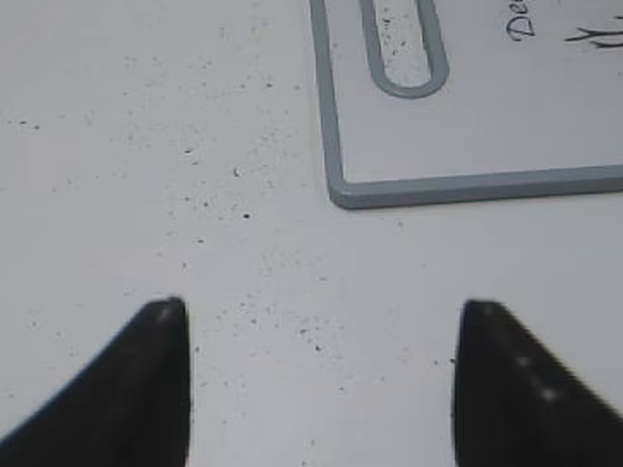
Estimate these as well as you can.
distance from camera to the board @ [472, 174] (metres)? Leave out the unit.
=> 0.382
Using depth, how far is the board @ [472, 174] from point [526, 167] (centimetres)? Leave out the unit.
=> 2.5
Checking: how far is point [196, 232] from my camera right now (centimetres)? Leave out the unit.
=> 38.1
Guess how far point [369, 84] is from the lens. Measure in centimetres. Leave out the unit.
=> 41.4
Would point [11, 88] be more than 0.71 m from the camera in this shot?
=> No.
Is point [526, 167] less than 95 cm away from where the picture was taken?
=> Yes.
